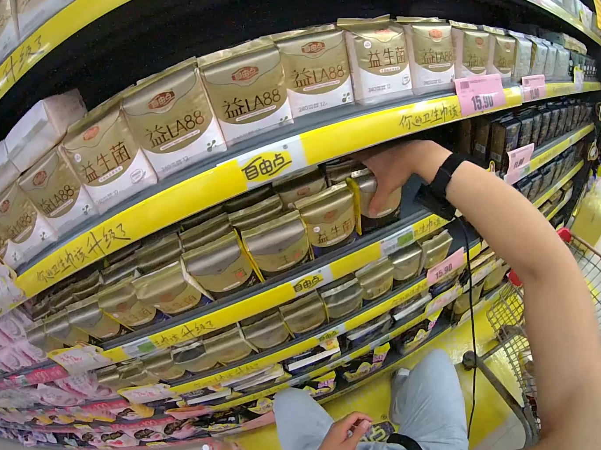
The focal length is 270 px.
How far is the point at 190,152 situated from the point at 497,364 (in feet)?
4.29

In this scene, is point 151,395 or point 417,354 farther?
point 417,354

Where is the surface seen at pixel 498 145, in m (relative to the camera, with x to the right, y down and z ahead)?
(0.490, -0.200, 0.518)

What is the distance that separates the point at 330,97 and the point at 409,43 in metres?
0.15

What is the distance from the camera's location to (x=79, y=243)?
0.849ft

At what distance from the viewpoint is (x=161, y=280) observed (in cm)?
34.9

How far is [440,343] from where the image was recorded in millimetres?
1085

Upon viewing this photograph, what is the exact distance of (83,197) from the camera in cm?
25.3

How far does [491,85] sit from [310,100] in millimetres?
337

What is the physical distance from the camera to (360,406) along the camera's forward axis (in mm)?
1003

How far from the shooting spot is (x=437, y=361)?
56.4 cm

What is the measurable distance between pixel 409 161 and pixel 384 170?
0.05m

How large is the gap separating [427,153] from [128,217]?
1.320 feet

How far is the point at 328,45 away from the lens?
27.3cm

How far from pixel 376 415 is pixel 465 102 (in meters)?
1.12

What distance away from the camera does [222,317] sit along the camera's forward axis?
1.461 ft

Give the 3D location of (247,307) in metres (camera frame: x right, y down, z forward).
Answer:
(-0.093, 0.146, 0.455)

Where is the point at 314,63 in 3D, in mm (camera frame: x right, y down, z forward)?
(16, -195, 283)

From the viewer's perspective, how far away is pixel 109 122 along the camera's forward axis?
0.22 m
